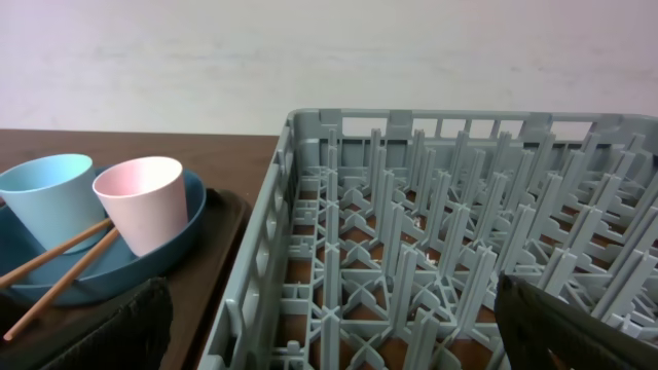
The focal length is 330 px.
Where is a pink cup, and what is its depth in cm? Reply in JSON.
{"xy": [142, 222], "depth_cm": 29.6}
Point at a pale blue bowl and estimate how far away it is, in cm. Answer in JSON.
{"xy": [119, 270], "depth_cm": 26.2}
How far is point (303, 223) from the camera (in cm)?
37.8
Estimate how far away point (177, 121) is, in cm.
61.1
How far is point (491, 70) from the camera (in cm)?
53.6
